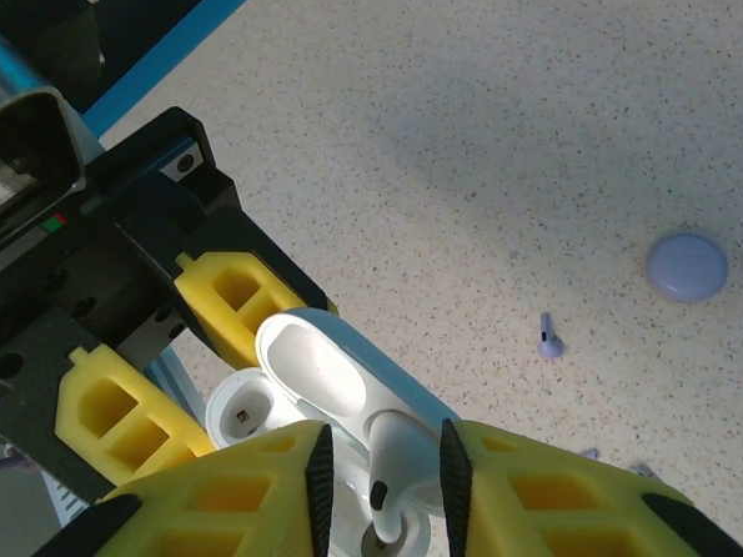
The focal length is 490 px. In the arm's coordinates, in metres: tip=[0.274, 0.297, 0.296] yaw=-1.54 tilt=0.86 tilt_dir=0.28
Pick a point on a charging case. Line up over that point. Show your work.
Charging case: pixel (320, 372)
Where the gripper would land: (398, 444)
Gap right in the picture ~ -0.019 m
Gap up in the picture ~ 0.016 m
Picture right, in the arm's axes = (cos(yaw), sin(yaw)) = (cos(-1.54), sin(-1.54)) = (0.031, -1.000)
Picture up, in the arm's axes = (-sin(yaw), cos(yaw)) = (1.000, 0.031)
Move = gap right * picture right + gap up * picture up = -0.019 * (0.031, -1.000) + 0.016 * (1.000, 0.031) = (0.015, 0.019) m
Goal = tip + move = (0.274, 0.297) + (0.015, 0.019) = (0.289, 0.316) m
Length of the move = sqrt(0.015**2 + 0.019**2) = 0.024 m
Lined up before moving (within 0.02 m)? 0.024 >= 0.02, so no
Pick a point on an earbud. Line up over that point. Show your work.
Earbud: pixel (550, 347)
Where the gripper would land: (398, 444)
Gap right in the picture ~ 0.043 m
Gap up in the picture ~ 0.066 m
Picture right, in the arm's axes = (cos(yaw), sin(yaw)) = (cos(-1.54), sin(-1.54)) = (0.031, -1.000)
Picture up, in the arm's axes = (-sin(yaw), cos(yaw)) = (1.000, 0.031)
Move = gap right * picture right + gap up * picture up = 0.043 * (0.031, -1.000) + 0.066 * (1.000, 0.031) = (0.067, -0.041) m
Goal = tip + move = (0.274, 0.297) + (0.067, -0.041) = (0.341, 0.256) m
Length of the move = sqrt(0.067**2 + (-0.041)**2) = 0.079 m
Lined up before moving (within 0.02 m)? 0.079 >= 0.02, so no
